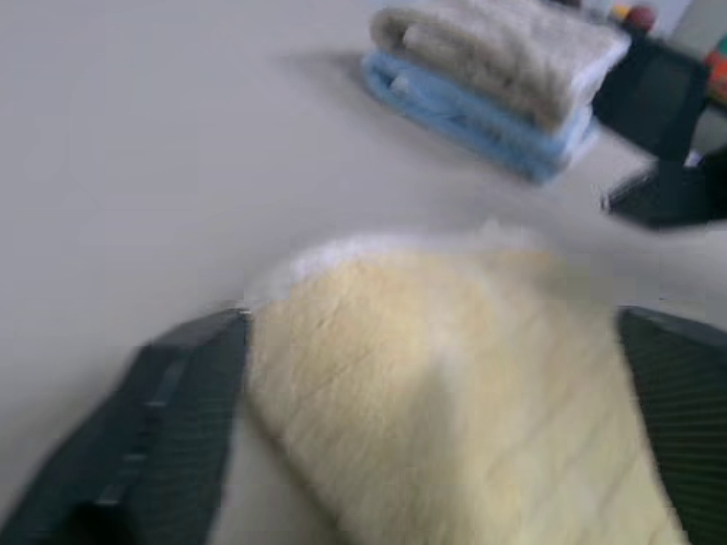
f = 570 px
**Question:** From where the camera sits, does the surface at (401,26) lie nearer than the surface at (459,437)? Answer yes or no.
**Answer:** no

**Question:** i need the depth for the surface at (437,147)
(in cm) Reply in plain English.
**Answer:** It's roughly 37.9 cm from the lens.

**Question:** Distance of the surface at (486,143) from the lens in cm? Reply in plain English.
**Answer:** Estimated at 39.4 cm.

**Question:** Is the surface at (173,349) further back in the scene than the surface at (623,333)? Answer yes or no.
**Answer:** no

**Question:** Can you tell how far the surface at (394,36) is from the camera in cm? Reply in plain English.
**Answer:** 40.2 cm.

